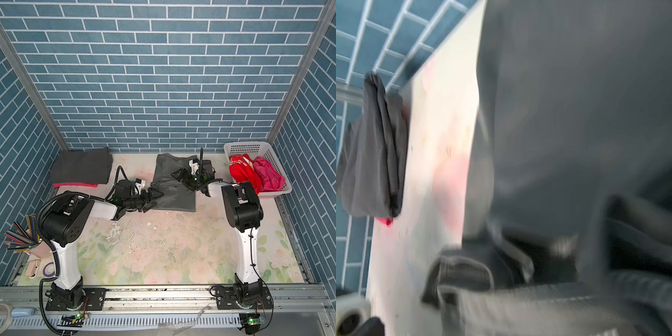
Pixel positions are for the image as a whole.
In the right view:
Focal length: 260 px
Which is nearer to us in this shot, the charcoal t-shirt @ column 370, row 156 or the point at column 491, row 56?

Looks like the point at column 491, row 56.

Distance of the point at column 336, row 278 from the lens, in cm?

Roughly 61.6 cm.

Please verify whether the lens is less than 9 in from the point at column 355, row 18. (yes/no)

no

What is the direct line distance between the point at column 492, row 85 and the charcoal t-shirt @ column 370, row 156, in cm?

Estimated: 31.4 cm.

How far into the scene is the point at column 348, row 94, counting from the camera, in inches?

Roughly 25.2 in from the viewpoint.

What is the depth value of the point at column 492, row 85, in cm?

Approximately 21.7 cm.

